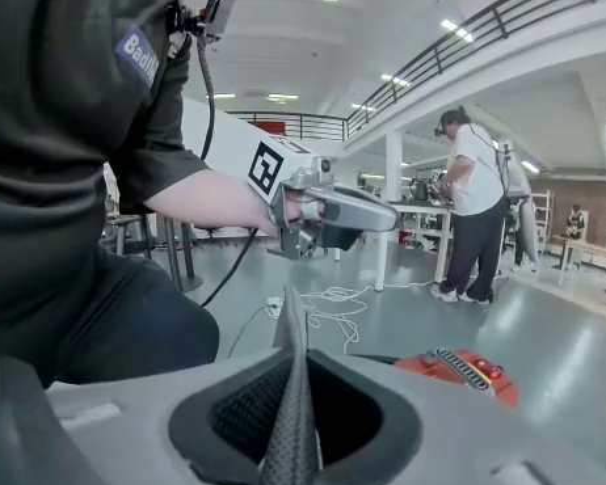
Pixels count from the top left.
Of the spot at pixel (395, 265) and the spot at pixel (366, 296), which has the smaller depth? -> spot at pixel (366, 296)
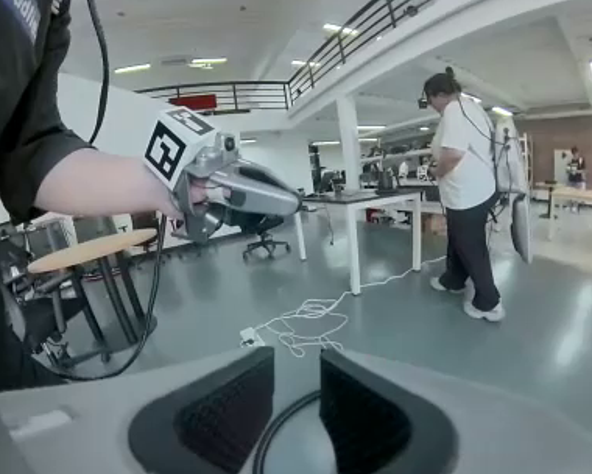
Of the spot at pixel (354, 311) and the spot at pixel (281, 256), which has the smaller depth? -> spot at pixel (354, 311)
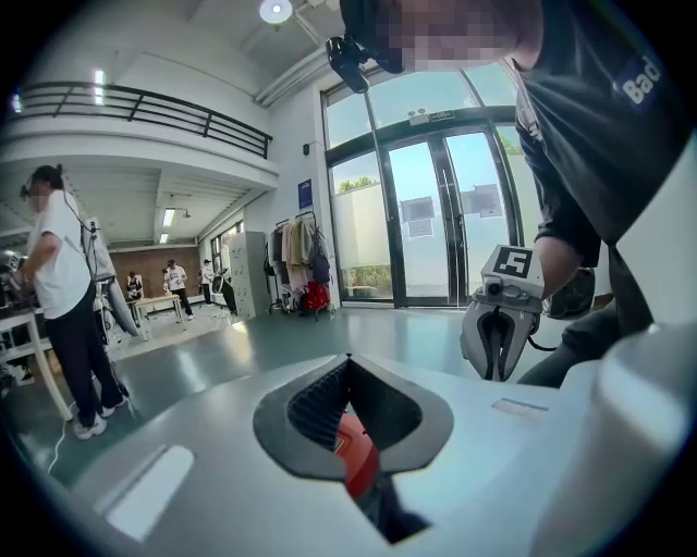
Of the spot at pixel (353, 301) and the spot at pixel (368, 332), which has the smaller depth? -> spot at pixel (368, 332)
